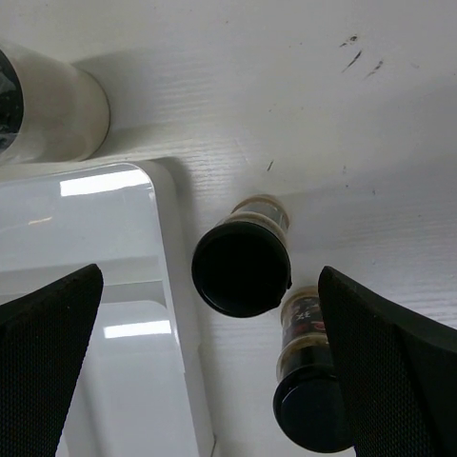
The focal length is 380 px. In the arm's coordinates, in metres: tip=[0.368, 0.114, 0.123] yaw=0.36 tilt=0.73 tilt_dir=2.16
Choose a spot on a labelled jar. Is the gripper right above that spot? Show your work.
Labelled jar: at (241, 267)
Where the gripper would land: (211, 270)
Gap right in the image: about 0.012 m
Gap up in the image: about 0.002 m
Image right, in the arm's axes = (cos(yaw), sin(yaw)) = (cos(0.36), sin(0.36)) = (0.936, 0.352)
Image up, in the arm's axes = (-sin(yaw), cos(yaw)) = (-0.352, 0.936)
Move = gap right * image right + gap up * image up = 0.012 * (0.936, 0.352) + 0.002 * (-0.352, 0.936) = (0.011, 0.006) m
Goal = tip + move = (0.368, 0.114) + (0.011, 0.006) = (0.379, 0.120) m
Distance to move = sqrt(0.011^2 + 0.006^2) = 0.013 m
Lined up (within 0.02 m)? 0.013 < 0.02, so yes
